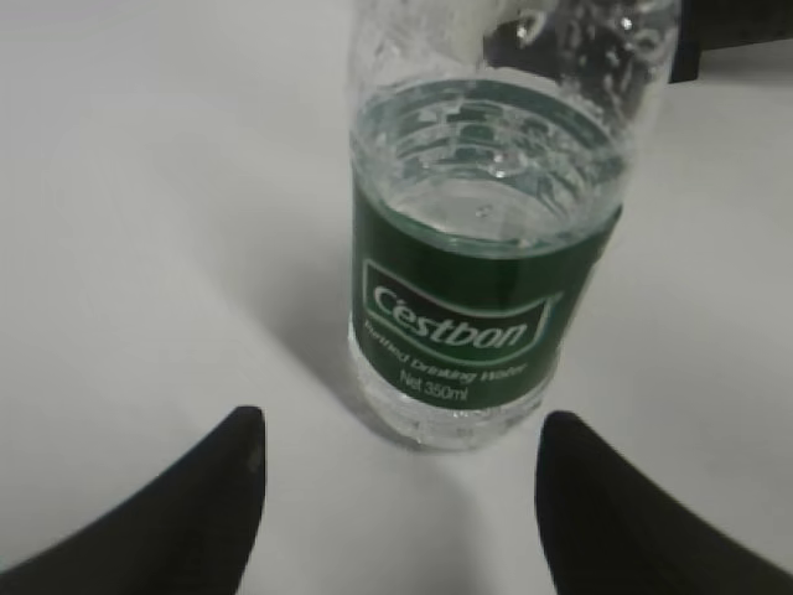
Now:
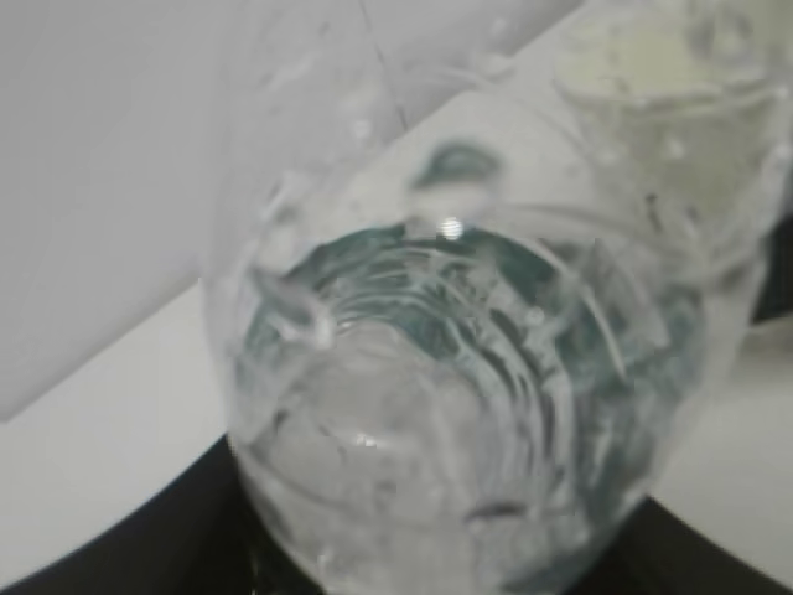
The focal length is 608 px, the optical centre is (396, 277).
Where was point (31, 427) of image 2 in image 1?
out of view
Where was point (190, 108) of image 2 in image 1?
out of view
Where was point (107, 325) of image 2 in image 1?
out of view
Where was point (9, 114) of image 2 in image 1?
out of view
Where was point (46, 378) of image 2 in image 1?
out of view
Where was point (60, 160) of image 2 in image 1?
out of view
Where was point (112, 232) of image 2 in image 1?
out of view
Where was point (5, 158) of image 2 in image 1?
out of view
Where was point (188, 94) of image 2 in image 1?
out of view
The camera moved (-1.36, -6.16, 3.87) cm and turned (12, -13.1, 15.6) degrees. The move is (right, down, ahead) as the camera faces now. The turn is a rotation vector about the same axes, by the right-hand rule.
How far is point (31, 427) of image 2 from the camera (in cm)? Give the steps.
In image 1: out of view, so can't triangulate
Depth by eye ≈ 35.3 cm
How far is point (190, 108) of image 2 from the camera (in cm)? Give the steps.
In image 1: out of view, so can't triangulate
Depth by eye ≈ 41.0 cm
